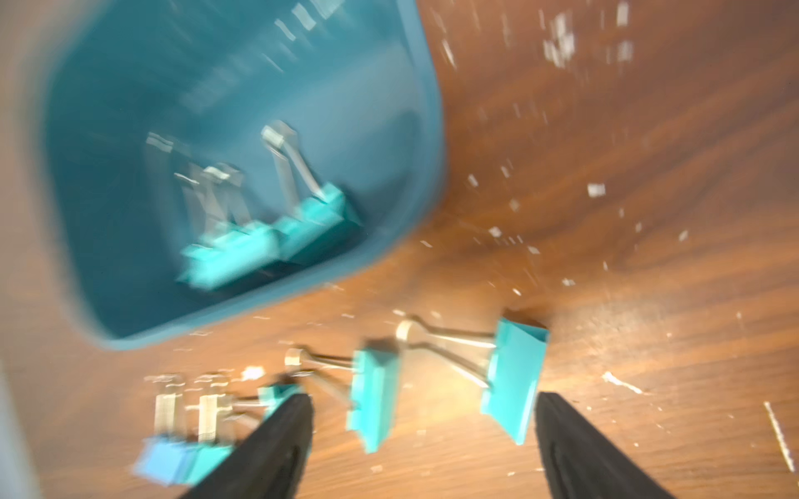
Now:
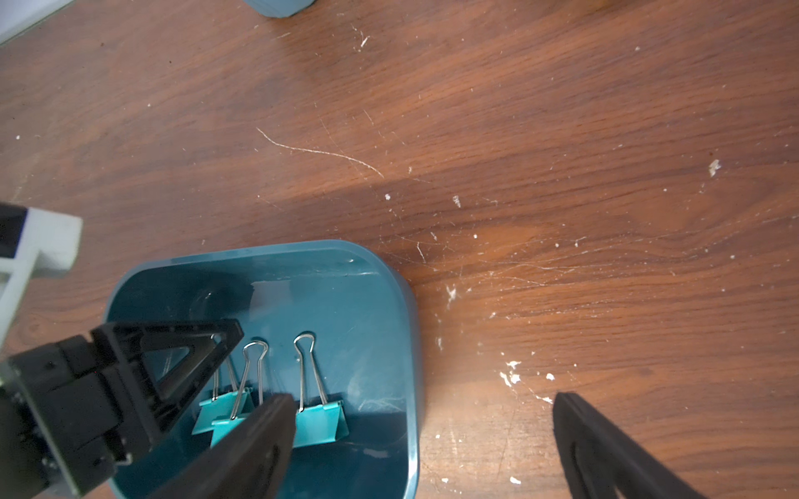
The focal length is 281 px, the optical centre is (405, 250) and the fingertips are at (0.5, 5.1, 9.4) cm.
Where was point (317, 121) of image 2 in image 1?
out of view
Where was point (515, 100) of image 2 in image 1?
out of view
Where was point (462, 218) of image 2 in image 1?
out of view
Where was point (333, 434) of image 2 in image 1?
[336, 214]
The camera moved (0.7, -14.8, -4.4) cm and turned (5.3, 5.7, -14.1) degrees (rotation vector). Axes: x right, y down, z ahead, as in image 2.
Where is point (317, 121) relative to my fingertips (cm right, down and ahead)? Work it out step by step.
Match in image 1: out of view, so can't triangulate
Depth ≈ 25.9 cm
Right of the camera ≈ -8.2 cm
Down from the camera ≈ -11.2 cm
From the fingertips = (right, down, depth) - fingertips = (-8.2, -11.2, 25.9) - (0.5, 5.1, 9.4) = (-8.7, -16.3, 16.5) cm
Between the fingers? no
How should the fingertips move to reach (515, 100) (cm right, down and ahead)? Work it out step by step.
Match in image 1: out of view, so can't triangulate
Depth ≈ 21.7 cm
Right of the camera ≈ 8.5 cm
Down from the camera ≈ -10.9 cm
From the fingertips = (right, down, depth) - fingertips = (8.5, -10.9, 21.7) - (0.5, 5.1, 9.4) = (8.0, -16.0, 12.3) cm
Between the fingers? no
